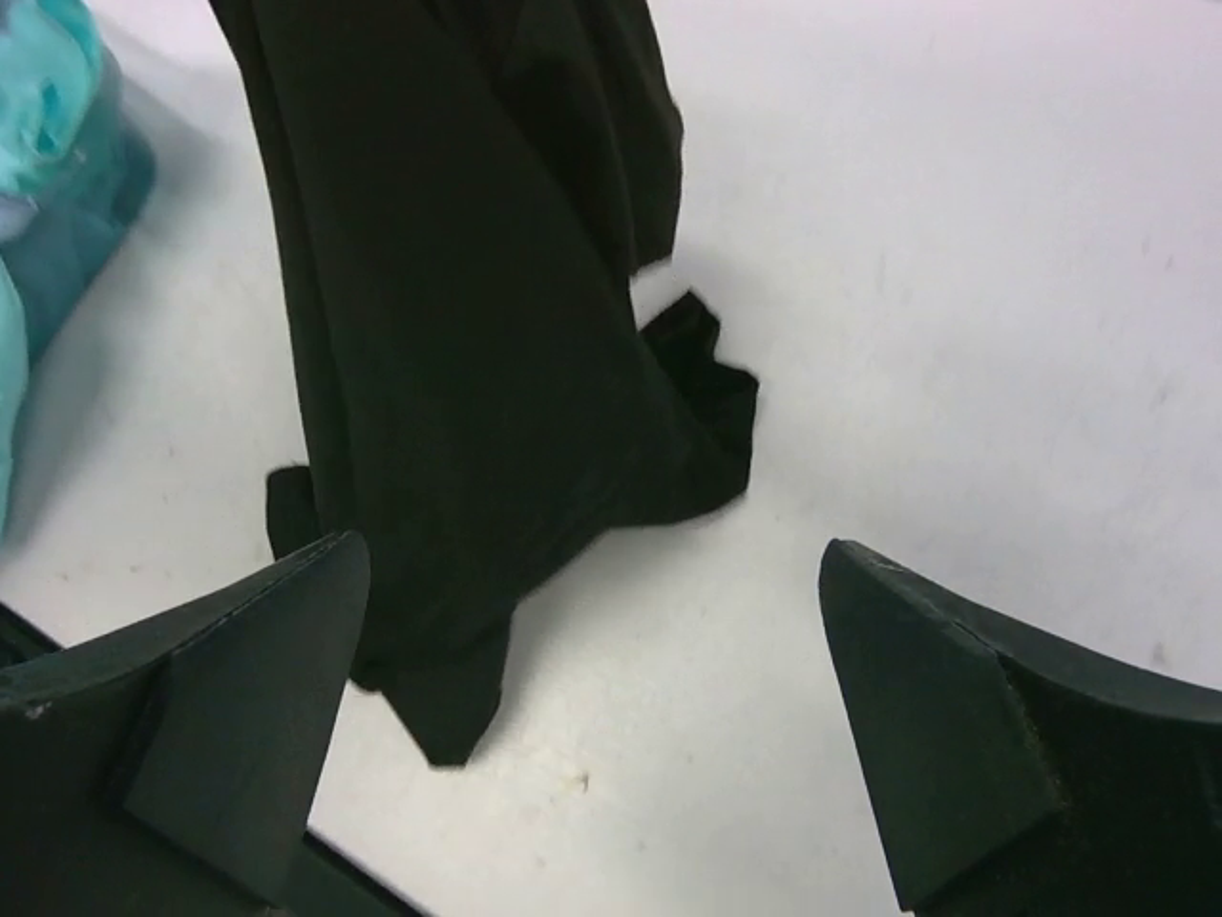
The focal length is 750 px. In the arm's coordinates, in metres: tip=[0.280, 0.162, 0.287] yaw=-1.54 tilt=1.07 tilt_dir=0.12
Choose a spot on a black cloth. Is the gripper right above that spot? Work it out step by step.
Black cloth: pixel (583, 425)
Going straight down, the gripper lands at: (679, 587)
Gap right in the picture ≈ -0.031 m
Gap up in the picture ≈ 0.062 m
Picture right, in the arm's axes = (cos(yaw), sin(yaw)) = (cos(-1.54), sin(-1.54)) = (0.031, -1.000)
Picture up, in the arm's axes = (-sin(yaw), cos(yaw)) = (1.000, 0.031)
Move = gap right × picture right + gap up × picture up = -0.031 × (0.031, -1.000) + 0.062 × (1.000, 0.031) = (0.061, 0.033) m
Goal = tip + move = (0.280, 0.162) + (0.061, 0.033) = (0.341, 0.195) m
Length of the move = √(0.061² + 0.033²) = 0.069 m
Lined up (within 0.02 m)? 0.069 ≥ 0.02, so no
